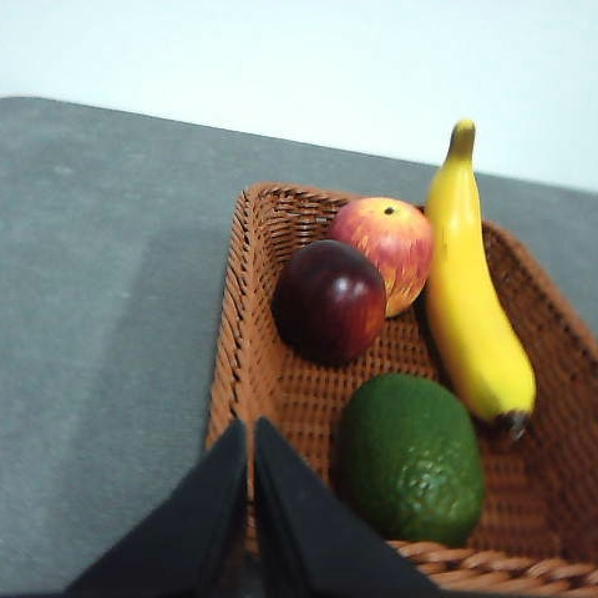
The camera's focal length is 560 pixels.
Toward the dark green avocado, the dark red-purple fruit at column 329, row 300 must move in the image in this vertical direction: down.
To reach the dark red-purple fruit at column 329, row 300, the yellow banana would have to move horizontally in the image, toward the left.
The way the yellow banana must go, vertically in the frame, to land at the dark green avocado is down.
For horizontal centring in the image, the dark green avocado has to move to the left.
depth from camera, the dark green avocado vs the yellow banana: closer
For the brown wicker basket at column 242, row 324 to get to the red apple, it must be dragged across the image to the right.
